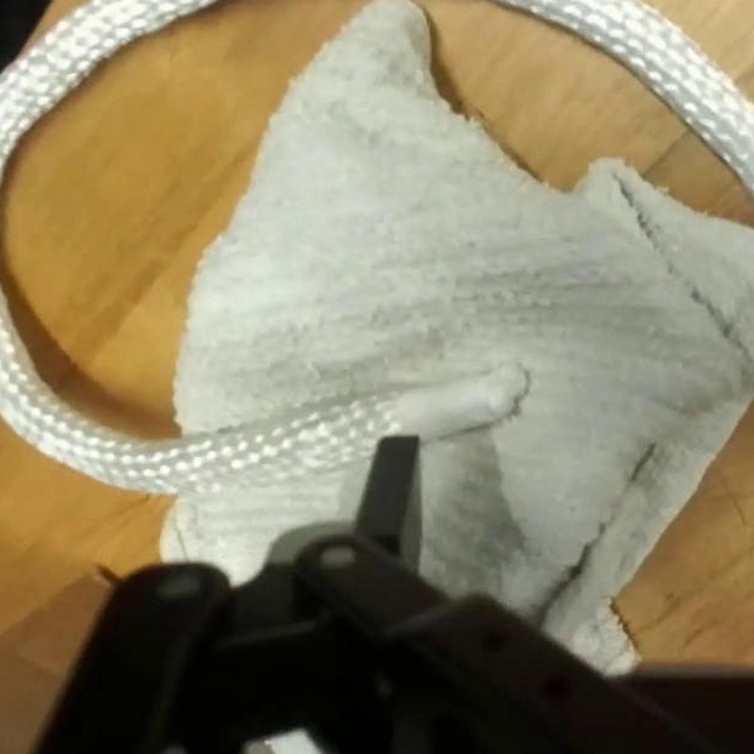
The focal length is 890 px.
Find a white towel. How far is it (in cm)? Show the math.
Position in the image: (443, 293)
Opposite edges: (249, 187), (705, 465)
Apparent size = √((705 − 249)² + (465 − 187)²) = 534 px
Physical size ≈ 11.5 cm
Depth = focal length × physical size / apparent size = 890 × 11.5 / 534 = 19.2 cm
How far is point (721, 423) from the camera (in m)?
0.192
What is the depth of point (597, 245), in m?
0.174
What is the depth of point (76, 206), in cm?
25.0
